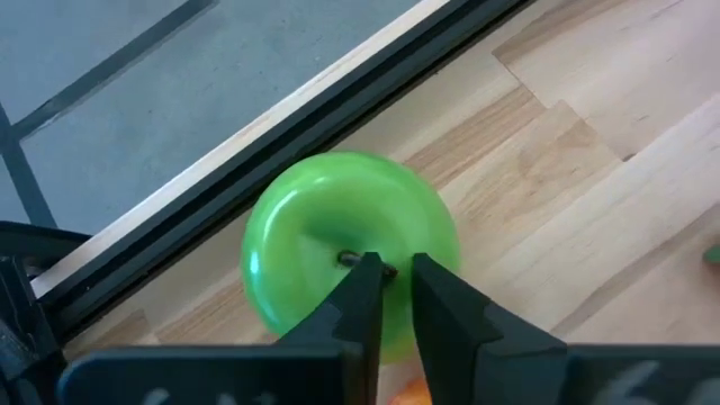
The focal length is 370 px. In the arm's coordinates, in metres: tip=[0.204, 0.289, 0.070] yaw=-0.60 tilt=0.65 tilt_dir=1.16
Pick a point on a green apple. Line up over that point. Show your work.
Green apple: pixel (339, 219)
Spot straight below the gripper: (405, 285)
Gap right in the picture ≈ -0.017 m
Gap up in the picture ≈ 0.015 m
Picture right, in the arm's axes = (cos(yaw), sin(yaw)) = (cos(-0.60), sin(-0.60)) = (0.825, -0.565)
Picture up, in the arm's axes = (-sin(yaw), cos(yaw)) = (0.565, 0.825)
Move = gap right · picture right + gap up · picture up = -0.017 · (0.825, -0.565) + 0.015 · (0.565, 0.825) = (-0.006, 0.022) m
New position = tip + move = (0.204, 0.289) + (-0.006, 0.022) = (0.198, 0.311) m
Length of the move = √((-0.006)² + 0.022²) = 0.023 m
Lined up to begin with (within 0.02 m)? 0.023 ≥ 0.02, so no
